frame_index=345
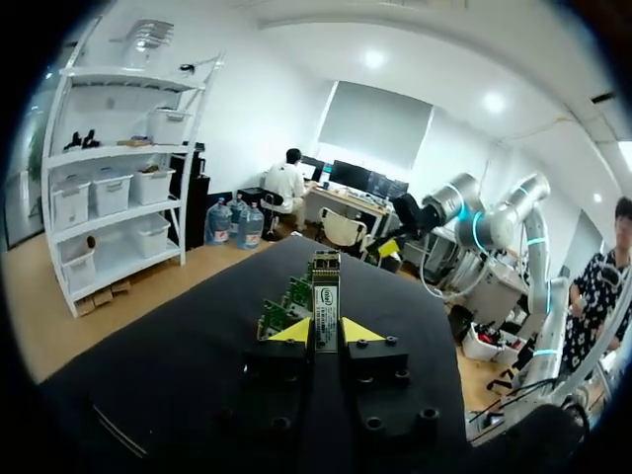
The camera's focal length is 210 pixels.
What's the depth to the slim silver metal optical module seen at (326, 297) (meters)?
0.11 meters.
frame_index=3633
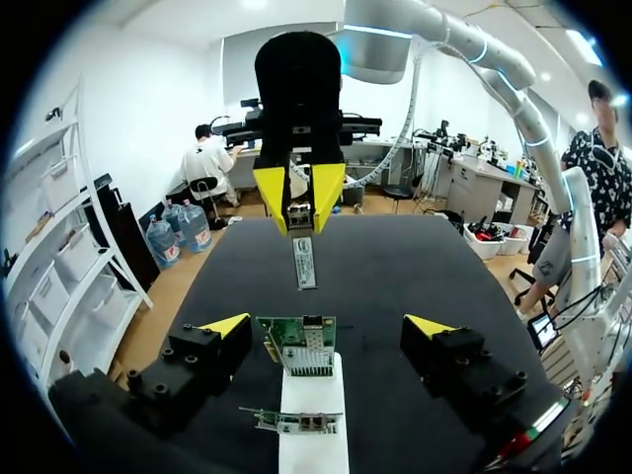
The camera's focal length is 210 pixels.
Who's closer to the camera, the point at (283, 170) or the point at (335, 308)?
The point at (283, 170).
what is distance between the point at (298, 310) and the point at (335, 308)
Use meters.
0.06 meters.
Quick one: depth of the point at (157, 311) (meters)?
1.10 meters.
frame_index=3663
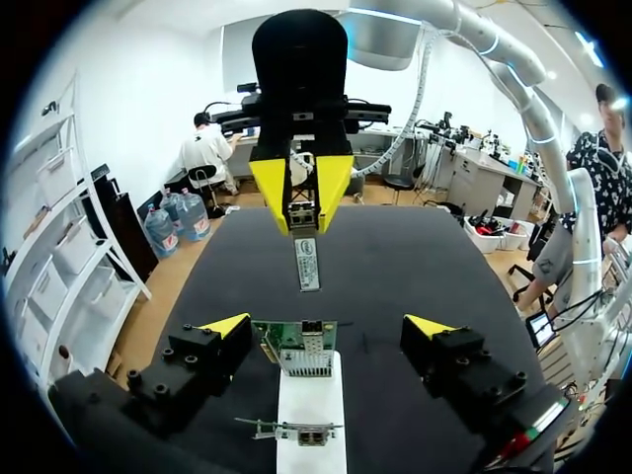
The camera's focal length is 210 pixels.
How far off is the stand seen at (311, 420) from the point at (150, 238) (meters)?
1.97 meters.
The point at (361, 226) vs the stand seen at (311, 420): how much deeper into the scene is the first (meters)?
0.33 meters.
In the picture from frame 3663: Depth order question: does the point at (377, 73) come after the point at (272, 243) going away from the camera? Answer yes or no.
Yes.
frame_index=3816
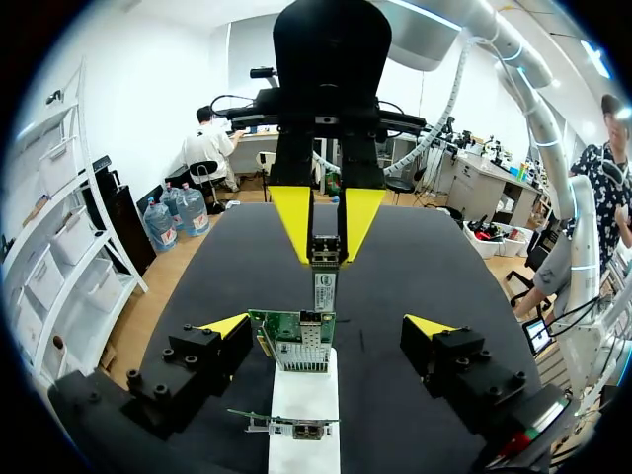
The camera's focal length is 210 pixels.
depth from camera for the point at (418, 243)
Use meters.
0.46 meters.
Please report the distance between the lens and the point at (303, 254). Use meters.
0.10 meters.
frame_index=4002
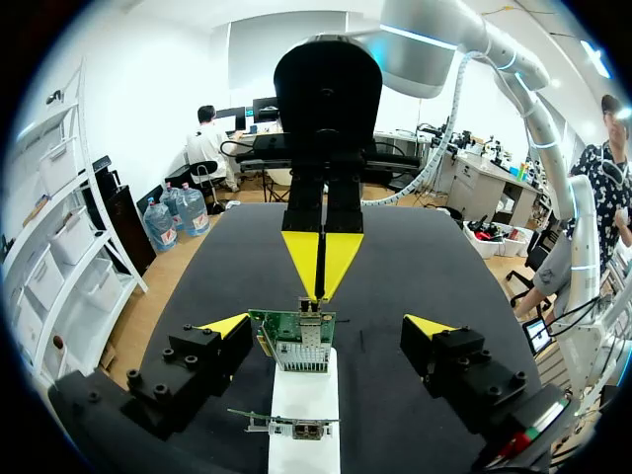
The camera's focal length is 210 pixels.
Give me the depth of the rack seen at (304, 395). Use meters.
0.20 meters.
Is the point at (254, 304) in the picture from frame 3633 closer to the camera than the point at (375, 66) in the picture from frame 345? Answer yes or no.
Yes.
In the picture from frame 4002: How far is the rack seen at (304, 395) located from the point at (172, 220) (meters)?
1.96 meters.
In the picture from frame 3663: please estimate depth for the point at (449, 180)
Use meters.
2.04 meters.
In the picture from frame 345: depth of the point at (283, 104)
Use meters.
2.51 meters.
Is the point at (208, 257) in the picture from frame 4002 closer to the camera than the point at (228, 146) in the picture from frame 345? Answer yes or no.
Yes.
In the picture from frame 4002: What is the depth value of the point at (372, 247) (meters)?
0.44 meters.
